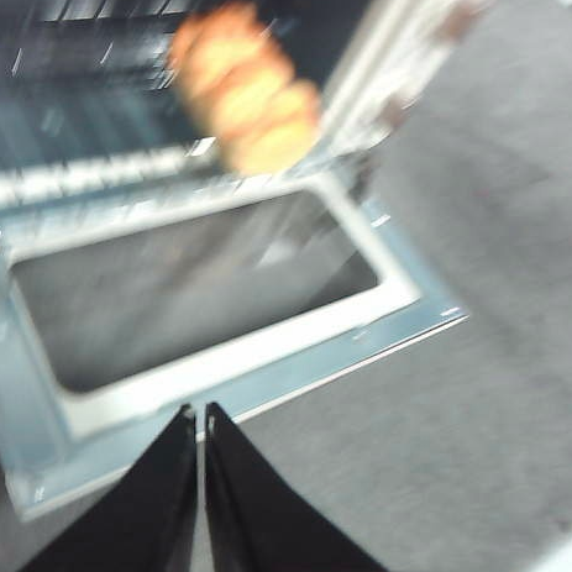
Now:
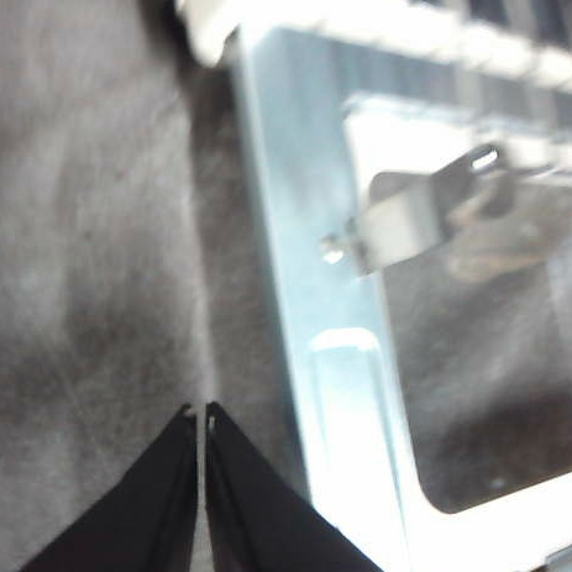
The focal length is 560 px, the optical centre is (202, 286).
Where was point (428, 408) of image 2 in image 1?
[131, 366]
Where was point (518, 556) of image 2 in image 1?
[136, 411]
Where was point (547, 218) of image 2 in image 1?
[212, 236]
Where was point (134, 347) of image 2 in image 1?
out of view
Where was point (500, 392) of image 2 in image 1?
[188, 344]
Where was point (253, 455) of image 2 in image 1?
on the gripper
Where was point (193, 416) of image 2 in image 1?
on the gripper
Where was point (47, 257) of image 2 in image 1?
out of view
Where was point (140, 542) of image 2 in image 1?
on the gripper
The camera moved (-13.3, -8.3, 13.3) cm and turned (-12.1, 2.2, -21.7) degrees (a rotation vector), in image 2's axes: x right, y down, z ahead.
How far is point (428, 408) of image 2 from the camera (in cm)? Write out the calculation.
Same point in image 1: (131, 366)
Lens distortion: small
Without the rotation = (131, 366) rotated by (12.1, -2.2, 21.7) degrees = (107, 214)
Shift in x = 107 - 428 = -321 px
Pixels from centre = 107 - 202 = -95 px
Depth = (focal length · move right - pixels from centre · move ahead) / shift = (560 · (-13.3) - (-95) · 13.3) / (-321) = (-7448 - (-1263.5)) / (-321) = -6184.5 / (-321) = 19.3 cm
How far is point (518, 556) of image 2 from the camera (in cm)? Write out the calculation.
Same point in image 1: (136, 411)
Lens distortion: small
Without the rotation = (136, 411) rotated by (12.1, -2.2, 21.7) degrees = (97, 257)
Shift in x = 97 - 518 = -421 px
Pixels from centre = 97 - 202 = -105 px
Depth = (focal length · move right - pixels from centre · move ahead) / shift = (560 · (-13.3) - (-105) · 13.3) / (-421) = (-7448 - (-1396.5)) / (-421) = -6051.5 / (-421) = 14.4 cm
